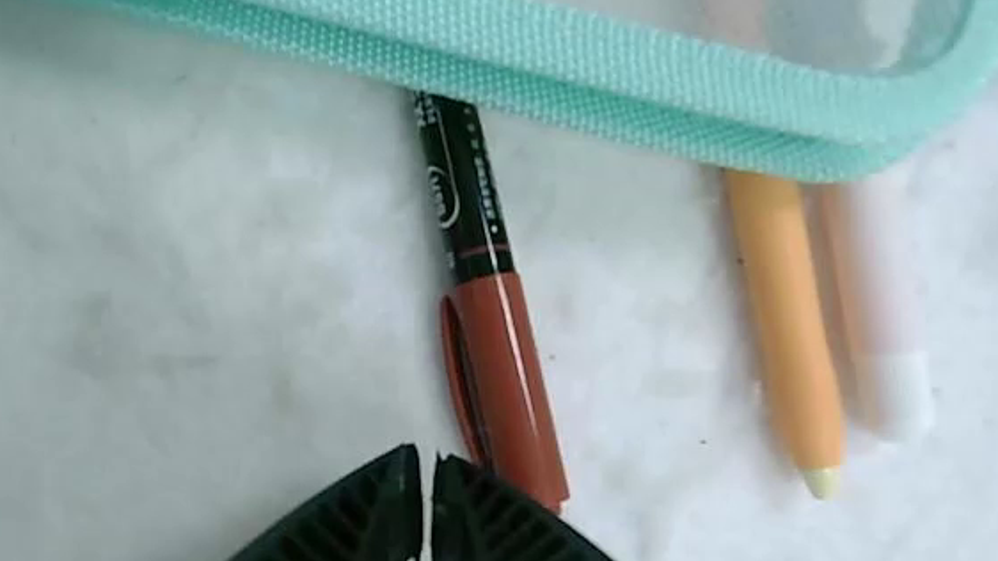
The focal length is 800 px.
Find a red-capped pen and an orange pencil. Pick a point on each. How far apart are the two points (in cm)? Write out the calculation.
Red-capped pen: at (489, 334), depth ≈ 16.2 cm
Orange pencil: at (780, 327), depth ≈ 17.8 cm
Difference across the image ≈ 6.5 cm
Depth difference = 17.8 − 16.2 = 1.6 cm
Total distance = √(difference across the image² + depth difference²) = √(6.5² + 1.6²) = 6.7 cm
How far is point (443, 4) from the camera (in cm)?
12.4
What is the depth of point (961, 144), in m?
0.196
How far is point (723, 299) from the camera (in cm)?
18.5
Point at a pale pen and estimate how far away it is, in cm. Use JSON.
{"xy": [885, 334], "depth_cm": 18.2}
